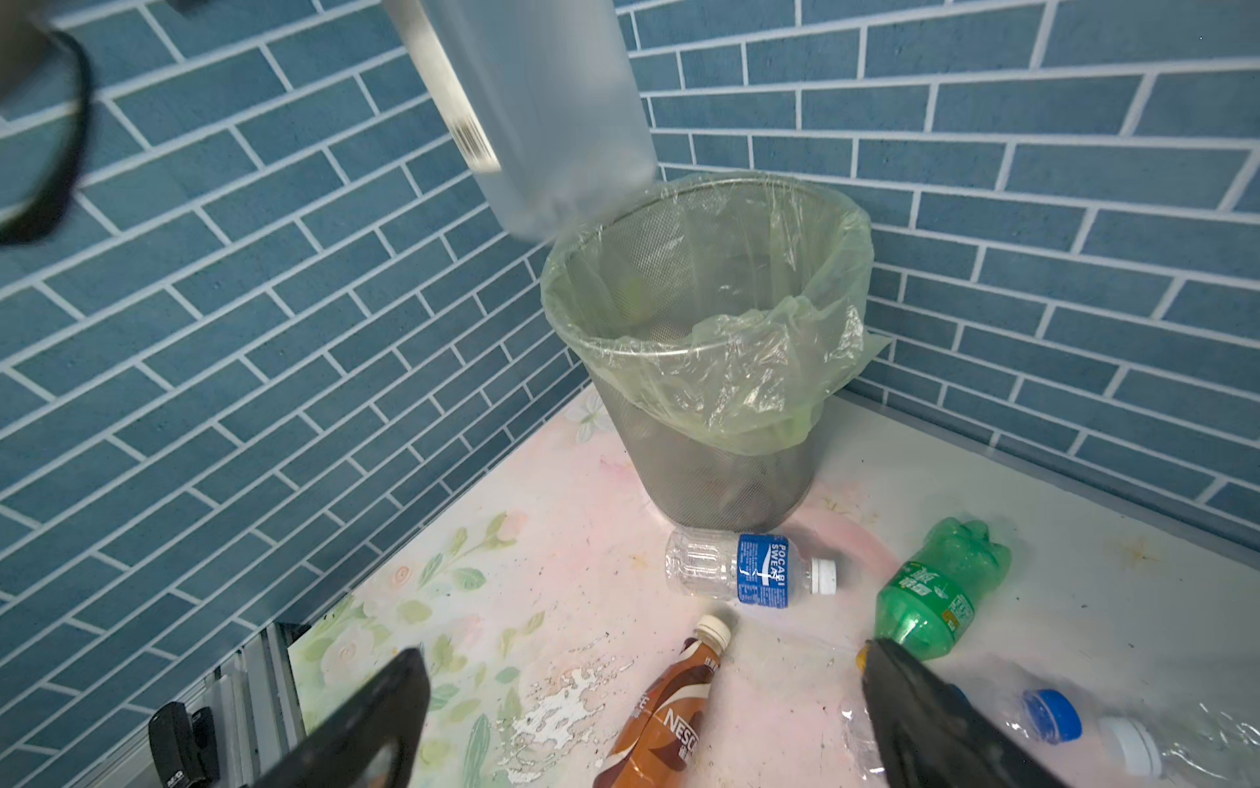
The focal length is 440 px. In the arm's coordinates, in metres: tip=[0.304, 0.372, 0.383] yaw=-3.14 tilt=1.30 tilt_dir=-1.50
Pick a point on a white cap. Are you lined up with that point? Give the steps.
White cap: pixel (1126, 737)
Where the gripper would land if lowered vertically: below the image
Error right in the image: about 0.269 m
Error up in the image: about 0.046 m
Image right, in the arm's axes = (cos(yaw), sin(yaw)) = (cos(-3.14), sin(-3.14)) = (-1.000, -0.002)
Image up, in the arm's axes = (-sin(yaw), cos(yaw)) = (0.002, -1.000)
Move = error right * image right + error up * image up = 0.269 * (-1.000, -0.002) + 0.046 * (0.002, -1.000) = (-0.269, -0.047) m
Goal = tip + move = (0.304, 0.372) + (-0.269, -0.047) = (0.035, 0.325) m
Length of the move = sqrt((-0.269)^2 + (-0.047)^2) = 0.273 m
Lined up (within 0.02 m)? 0.273 >= 0.02, so no
